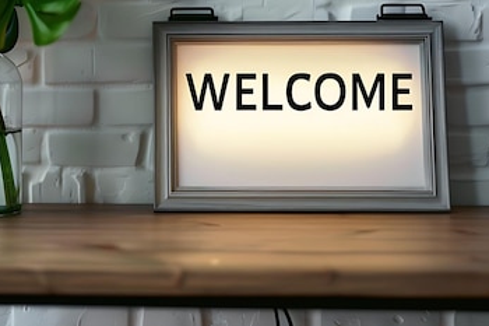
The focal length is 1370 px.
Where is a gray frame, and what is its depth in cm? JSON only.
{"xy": [302, 193], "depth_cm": 185.3}
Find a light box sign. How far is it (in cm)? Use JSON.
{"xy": [299, 115], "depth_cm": 189.2}
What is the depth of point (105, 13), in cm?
194.8
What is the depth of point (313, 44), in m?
1.895
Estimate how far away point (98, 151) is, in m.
1.939
